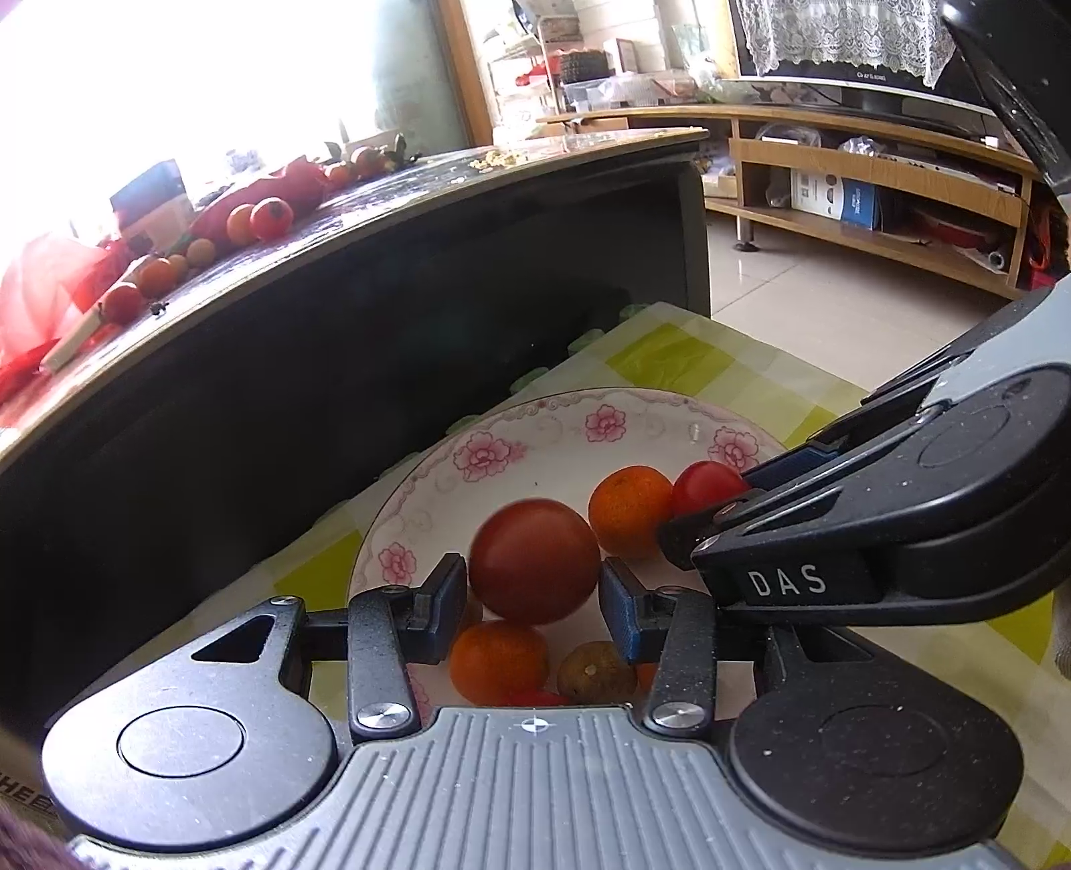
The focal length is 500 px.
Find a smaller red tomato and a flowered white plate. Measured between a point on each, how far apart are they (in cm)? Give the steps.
Smaller red tomato: at (707, 486), depth ≈ 16.7 cm
Flowered white plate: at (536, 415), depth ≈ 23.9 cm
Difference across the image ≈ 6.6 cm
Depth difference = 23.9 - 16.7 = 7.2 cm
Straight-line distance = √(difference across the image² + depth difference²) = √(6.6² + 7.2²) = 9.8 cm
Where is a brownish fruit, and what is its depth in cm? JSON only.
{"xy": [596, 673], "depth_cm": 14.5}
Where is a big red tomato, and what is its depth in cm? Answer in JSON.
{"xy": [534, 561], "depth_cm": 13.9}
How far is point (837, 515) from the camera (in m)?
0.07
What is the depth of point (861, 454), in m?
0.09
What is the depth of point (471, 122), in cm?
237.9
